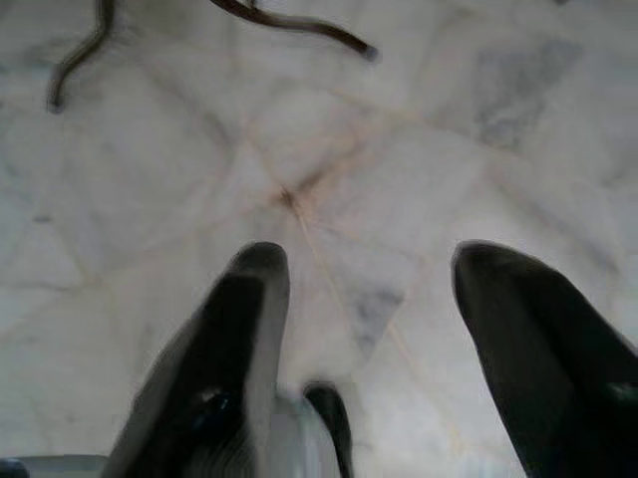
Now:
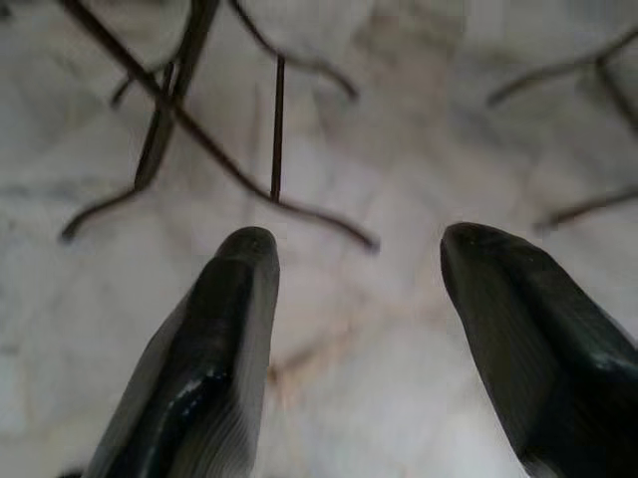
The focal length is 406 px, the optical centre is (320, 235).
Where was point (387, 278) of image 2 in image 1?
[388, 86]
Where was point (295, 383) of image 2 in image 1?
[310, 202]
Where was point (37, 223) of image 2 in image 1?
[21, 98]
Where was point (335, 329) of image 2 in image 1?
[341, 146]
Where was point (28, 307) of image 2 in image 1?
[44, 181]
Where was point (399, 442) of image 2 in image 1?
[415, 236]
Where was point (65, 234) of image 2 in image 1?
[51, 104]
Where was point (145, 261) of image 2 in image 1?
[139, 116]
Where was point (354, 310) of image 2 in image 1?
[358, 124]
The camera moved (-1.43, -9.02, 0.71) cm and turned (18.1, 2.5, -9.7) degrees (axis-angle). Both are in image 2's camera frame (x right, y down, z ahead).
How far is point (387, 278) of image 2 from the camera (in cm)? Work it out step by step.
Match in image 1: (388, 86)
Lens distortion: small
Corrected for the turn = (388, 86) rotated by (-18.1, -2.5, 9.7) degrees = (379, 231)
Shift in y = 231 - 278 = -47 px
Pixels from centre = 231 - 235 = -4 px
Depth = (focal length * move down - pixels from centre * move ahead) / shift = (406 * (-9.02) - (-4) * 0.71) / (-47) = (-3662.12 - (-2.84)) / (-47) = -3659.28 / (-47) = 77.9 cm
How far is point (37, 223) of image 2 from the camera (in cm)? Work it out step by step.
Match in image 1: (21, 98)
Lens distortion: small
Corrected for the turn = (21, 98) rotated by (-18.1, -2.5, 9.7) degrees = (32, 181)
Shift in y = 181 - 223 = -42 px
Pixels from centre = 181 - 235 = -54 px
Depth = (focal length * move down - pixels from centre * move ahead) / shift = (406 * (-9.02) - (-54) * 0.71) / (-42) = (-3662.12 - (-38.34)) / (-42) = -3623.78 / (-42) = 86.3 cm
